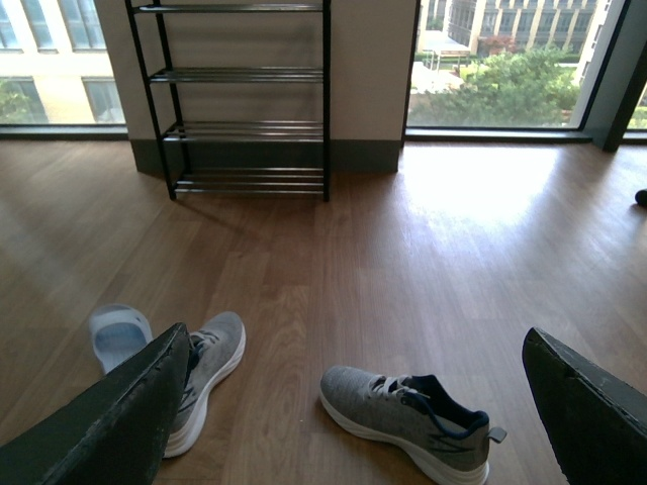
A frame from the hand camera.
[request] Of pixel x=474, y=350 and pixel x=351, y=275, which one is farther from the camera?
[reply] pixel x=351, y=275
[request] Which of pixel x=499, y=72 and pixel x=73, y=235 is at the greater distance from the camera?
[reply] pixel x=499, y=72
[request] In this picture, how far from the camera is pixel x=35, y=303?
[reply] 32.6 inches
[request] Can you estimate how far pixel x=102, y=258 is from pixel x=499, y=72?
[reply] 61.0 inches
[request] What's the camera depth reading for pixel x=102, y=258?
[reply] 37.9 inches
